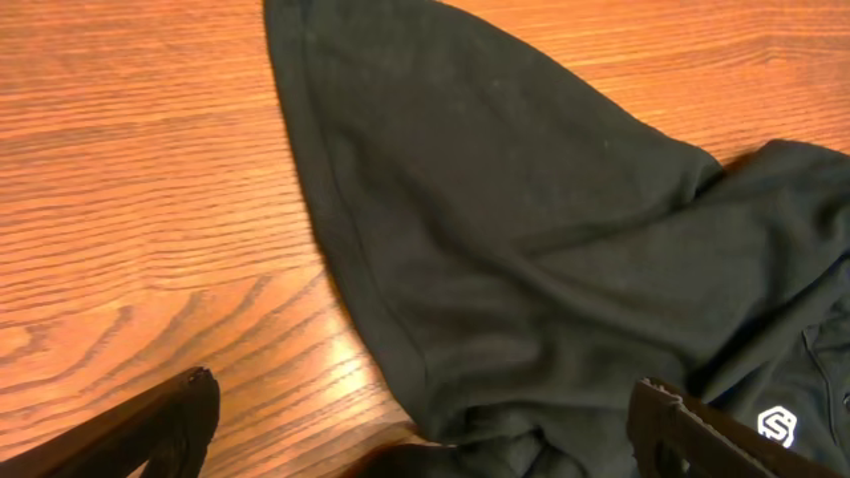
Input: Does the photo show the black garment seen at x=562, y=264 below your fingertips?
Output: no
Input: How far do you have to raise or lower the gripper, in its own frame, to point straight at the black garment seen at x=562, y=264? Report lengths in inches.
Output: down: 1.8
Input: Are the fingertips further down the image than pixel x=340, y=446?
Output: no
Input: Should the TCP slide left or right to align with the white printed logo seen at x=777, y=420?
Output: right
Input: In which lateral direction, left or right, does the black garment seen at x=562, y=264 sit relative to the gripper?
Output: right
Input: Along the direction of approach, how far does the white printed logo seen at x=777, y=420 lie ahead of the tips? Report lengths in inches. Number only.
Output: 4.1
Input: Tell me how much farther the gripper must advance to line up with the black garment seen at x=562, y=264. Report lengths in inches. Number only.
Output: 5.4
